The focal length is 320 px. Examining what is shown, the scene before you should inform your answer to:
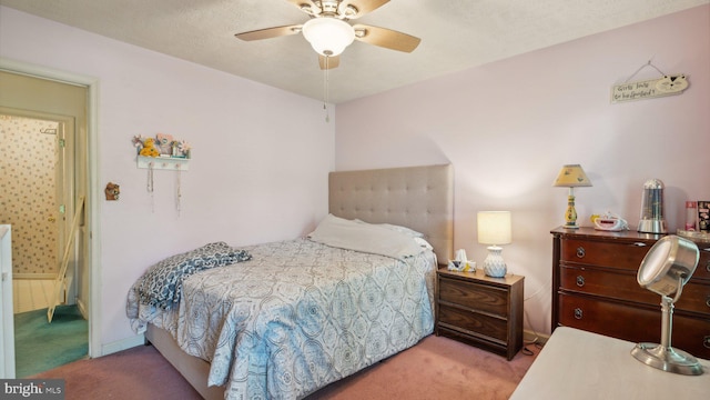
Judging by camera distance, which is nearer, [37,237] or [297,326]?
[297,326]

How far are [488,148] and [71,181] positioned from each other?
438cm

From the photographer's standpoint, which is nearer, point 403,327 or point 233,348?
point 233,348

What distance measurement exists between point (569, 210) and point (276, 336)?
7.00ft

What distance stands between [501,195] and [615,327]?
121cm

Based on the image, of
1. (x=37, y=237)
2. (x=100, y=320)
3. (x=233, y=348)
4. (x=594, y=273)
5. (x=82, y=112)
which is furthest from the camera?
(x=37, y=237)

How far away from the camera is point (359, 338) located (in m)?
2.09

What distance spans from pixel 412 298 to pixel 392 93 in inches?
85.8

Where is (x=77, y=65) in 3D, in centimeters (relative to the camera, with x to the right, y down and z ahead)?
(-199, -97, 229)

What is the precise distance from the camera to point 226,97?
10.1 ft

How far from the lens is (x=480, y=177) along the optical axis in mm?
2896

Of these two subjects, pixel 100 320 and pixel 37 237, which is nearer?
pixel 100 320

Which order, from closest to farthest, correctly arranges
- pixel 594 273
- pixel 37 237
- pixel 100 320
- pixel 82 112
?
pixel 594 273 < pixel 100 320 < pixel 82 112 < pixel 37 237

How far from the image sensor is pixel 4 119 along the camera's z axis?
12.5 ft

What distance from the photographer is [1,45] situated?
2.03 metres

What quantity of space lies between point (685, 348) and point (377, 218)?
2.43 meters

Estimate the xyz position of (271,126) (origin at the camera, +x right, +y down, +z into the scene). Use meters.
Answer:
(-0.90, -0.79, 3.44)

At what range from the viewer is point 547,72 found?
2.52 m

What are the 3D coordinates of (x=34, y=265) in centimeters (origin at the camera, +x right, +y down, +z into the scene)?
(-408, 83, 407)

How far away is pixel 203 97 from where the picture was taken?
9.57 feet

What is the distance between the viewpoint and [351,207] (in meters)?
3.77

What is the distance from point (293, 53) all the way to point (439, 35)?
116 cm

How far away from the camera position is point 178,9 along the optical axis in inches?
79.0
